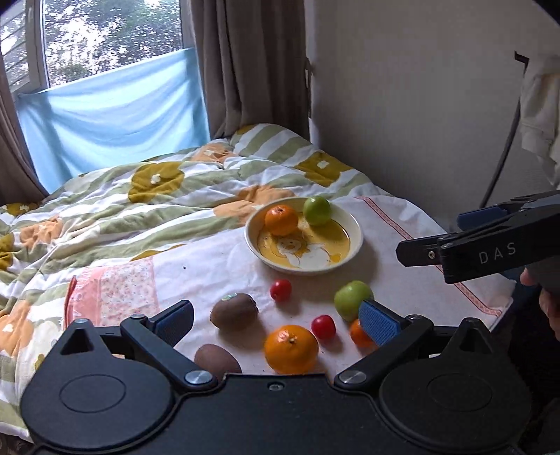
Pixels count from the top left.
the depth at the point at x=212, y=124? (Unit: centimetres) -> 133.2
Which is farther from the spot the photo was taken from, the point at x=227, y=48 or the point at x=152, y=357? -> point at x=227, y=48
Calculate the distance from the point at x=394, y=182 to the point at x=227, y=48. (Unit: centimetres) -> 103.7
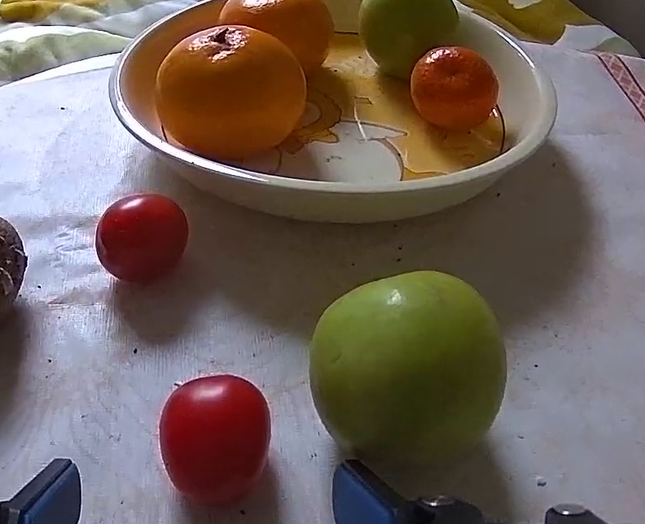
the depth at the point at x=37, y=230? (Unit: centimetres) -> 23.4
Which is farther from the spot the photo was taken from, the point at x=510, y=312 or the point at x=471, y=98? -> point at x=471, y=98
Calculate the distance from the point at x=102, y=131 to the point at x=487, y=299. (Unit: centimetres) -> 19.7
